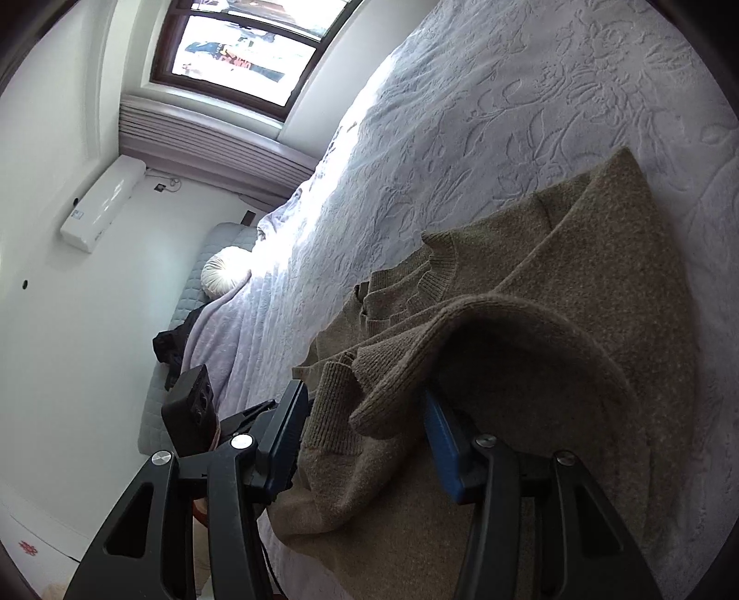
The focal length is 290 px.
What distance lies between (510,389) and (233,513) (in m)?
0.12

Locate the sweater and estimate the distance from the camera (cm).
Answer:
(577,286), 9.8 cm

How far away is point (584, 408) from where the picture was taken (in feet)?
0.28

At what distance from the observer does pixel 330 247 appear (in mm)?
557

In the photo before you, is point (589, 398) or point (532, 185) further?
point (532, 185)

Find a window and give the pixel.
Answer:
(249, 41)

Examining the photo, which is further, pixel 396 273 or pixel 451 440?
pixel 396 273

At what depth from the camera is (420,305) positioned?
9.09 inches

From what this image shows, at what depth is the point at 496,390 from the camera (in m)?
0.12

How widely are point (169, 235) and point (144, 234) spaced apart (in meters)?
0.23

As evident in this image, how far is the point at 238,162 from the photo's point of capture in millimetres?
1808

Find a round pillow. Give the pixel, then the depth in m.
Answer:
[221,276], 1.450 m

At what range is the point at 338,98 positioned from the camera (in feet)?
4.74

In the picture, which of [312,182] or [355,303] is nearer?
[355,303]

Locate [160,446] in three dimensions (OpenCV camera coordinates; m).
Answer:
(-1.057, 0.687, 1.085)

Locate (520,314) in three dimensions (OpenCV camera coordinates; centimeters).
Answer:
(5.7, 0.0, 9.1)

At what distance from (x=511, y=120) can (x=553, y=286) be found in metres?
0.17

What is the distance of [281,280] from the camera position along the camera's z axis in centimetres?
106.5

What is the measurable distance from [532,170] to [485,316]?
13.4 centimetres

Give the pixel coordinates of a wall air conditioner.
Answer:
[101,203]

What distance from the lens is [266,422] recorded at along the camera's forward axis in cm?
8.9
